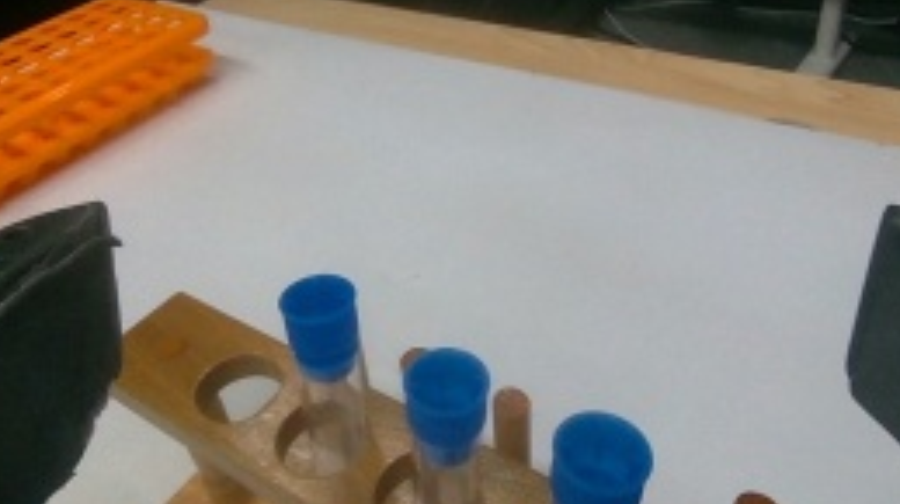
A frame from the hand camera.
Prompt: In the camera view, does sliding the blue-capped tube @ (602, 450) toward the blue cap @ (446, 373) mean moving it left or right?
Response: Left

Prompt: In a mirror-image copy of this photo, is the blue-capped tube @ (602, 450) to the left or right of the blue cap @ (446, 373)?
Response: Left

